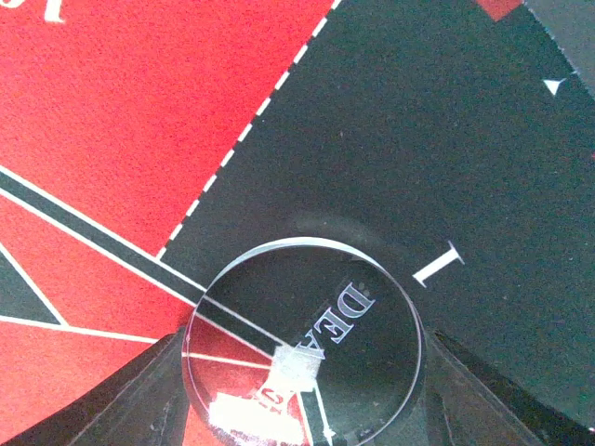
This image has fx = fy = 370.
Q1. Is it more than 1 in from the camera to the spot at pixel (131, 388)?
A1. Yes

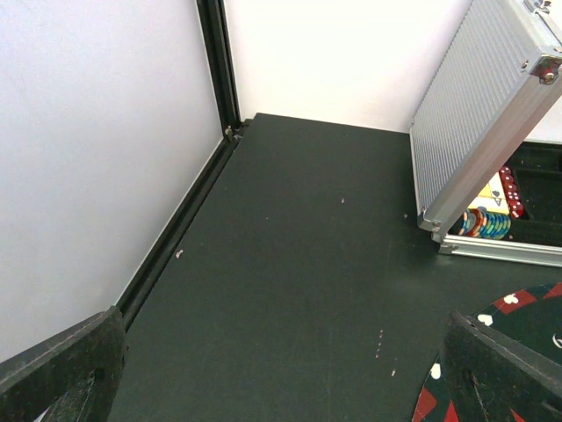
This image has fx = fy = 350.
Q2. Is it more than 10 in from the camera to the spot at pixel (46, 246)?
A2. Yes

